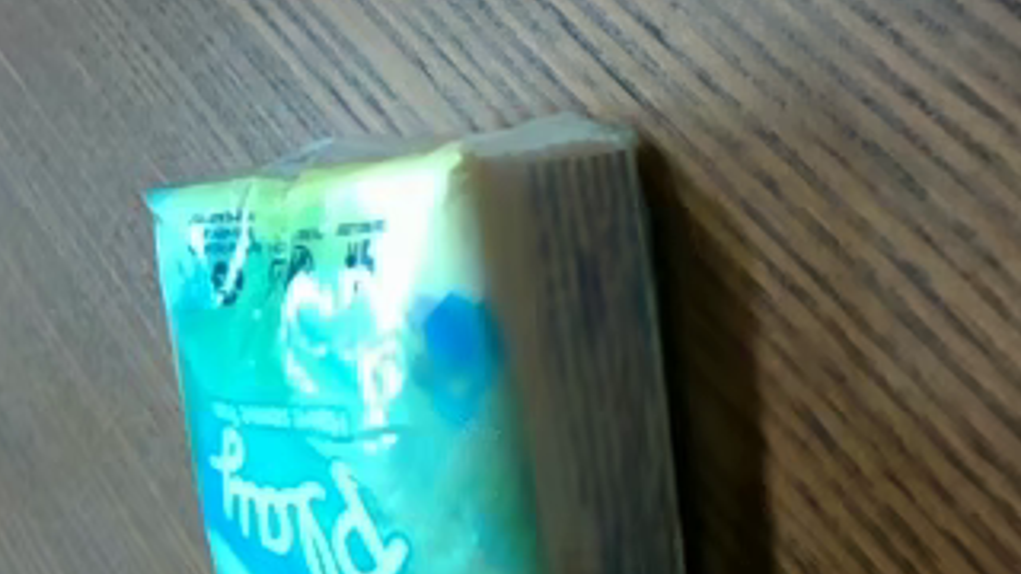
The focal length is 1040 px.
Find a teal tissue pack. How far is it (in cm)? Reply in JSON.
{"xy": [403, 285], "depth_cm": 8.0}
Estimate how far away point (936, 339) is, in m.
0.08
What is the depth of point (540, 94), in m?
0.11
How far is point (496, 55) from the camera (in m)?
0.11
